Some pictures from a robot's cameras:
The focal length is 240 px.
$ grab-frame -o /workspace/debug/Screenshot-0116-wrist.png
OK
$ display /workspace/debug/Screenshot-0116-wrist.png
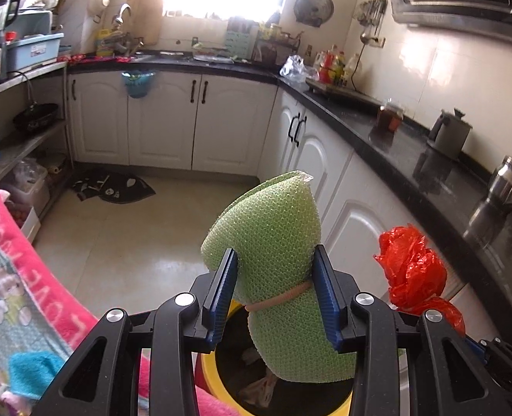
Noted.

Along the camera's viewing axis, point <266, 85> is 115 cm out.
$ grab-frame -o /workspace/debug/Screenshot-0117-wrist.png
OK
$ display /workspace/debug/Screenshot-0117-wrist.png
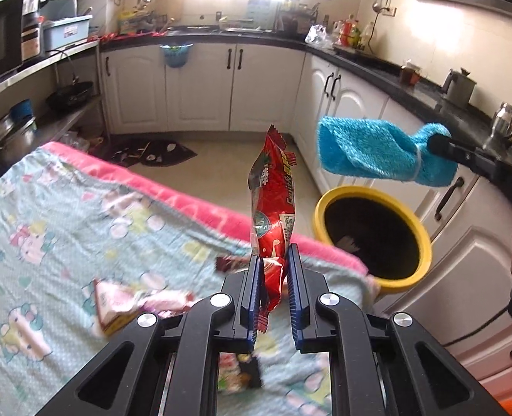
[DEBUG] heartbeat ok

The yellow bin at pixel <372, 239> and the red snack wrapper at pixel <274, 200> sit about 54 cm from each other.
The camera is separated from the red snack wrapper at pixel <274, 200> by 13 cm.
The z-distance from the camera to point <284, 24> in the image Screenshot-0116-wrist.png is 134 cm.
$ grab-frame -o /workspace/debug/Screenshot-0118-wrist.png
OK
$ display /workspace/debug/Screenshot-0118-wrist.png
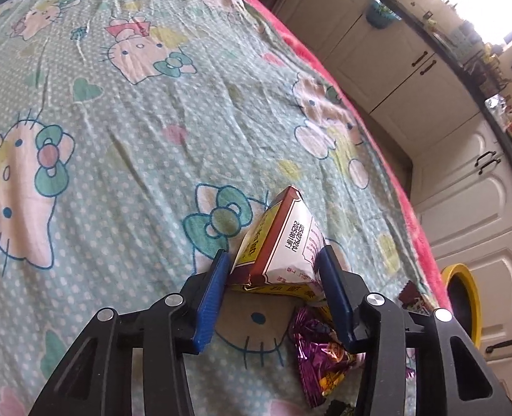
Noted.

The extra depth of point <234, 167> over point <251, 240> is 3 cm.
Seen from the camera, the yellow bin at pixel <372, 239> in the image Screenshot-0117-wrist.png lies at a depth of 57 cm.
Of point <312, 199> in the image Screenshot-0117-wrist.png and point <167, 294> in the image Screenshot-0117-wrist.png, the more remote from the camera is point <312, 199> in the image Screenshot-0117-wrist.png.
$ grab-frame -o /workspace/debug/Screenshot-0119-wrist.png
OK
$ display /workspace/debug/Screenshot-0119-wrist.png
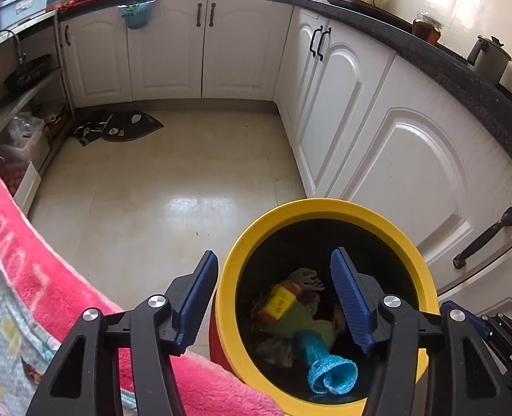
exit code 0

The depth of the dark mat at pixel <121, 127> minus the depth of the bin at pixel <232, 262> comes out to 88 cm.
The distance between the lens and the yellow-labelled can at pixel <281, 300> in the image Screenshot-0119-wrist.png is 37 cm.
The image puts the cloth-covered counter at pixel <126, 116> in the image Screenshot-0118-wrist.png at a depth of 13 cm.
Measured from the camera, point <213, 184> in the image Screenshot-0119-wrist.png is 98 cm away.
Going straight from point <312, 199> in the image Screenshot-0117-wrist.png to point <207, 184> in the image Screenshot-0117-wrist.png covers 57 cm.
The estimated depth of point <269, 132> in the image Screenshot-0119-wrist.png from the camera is 124 cm.
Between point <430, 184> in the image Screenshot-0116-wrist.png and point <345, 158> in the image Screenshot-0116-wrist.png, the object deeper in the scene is point <345, 158> in the image Screenshot-0116-wrist.png.
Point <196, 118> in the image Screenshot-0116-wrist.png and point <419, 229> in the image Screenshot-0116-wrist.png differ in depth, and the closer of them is point <419, 229> in the image Screenshot-0116-wrist.png.
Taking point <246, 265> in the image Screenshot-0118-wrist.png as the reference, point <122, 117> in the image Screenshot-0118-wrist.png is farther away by 2 cm.
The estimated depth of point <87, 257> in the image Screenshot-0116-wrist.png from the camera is 87 cm.
